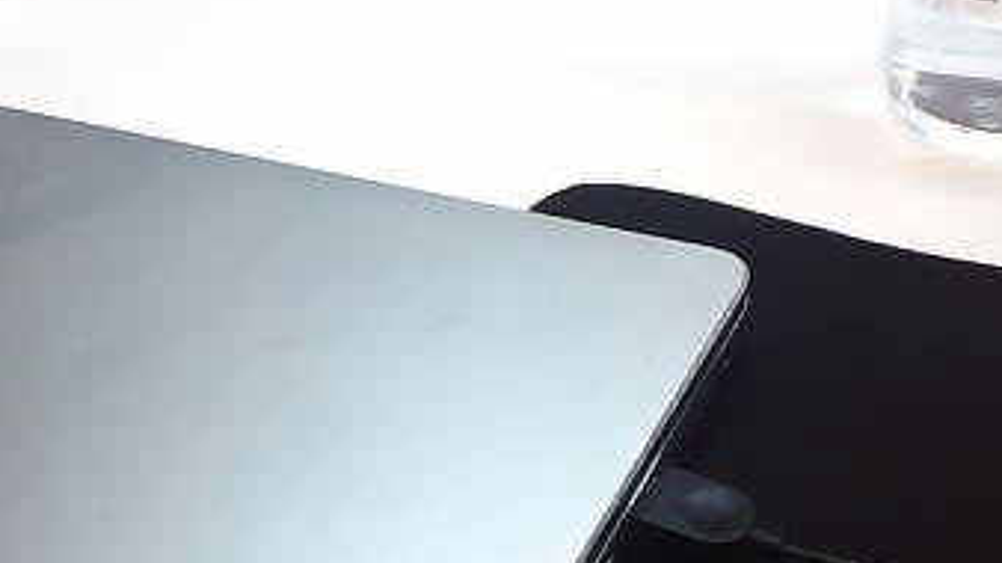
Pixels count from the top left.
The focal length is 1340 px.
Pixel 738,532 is 1.7 cm above the work surface.
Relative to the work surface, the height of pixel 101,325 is 2.5 cm.
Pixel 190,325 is 2.5 cm above the work surface.
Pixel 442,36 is 0.0 cm above the work surface.
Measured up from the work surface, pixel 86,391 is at 2.5 cm.
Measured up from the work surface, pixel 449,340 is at 2.4 cm.
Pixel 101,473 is 2.5 cm above the work surface.
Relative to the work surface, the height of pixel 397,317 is 2.5 cm.
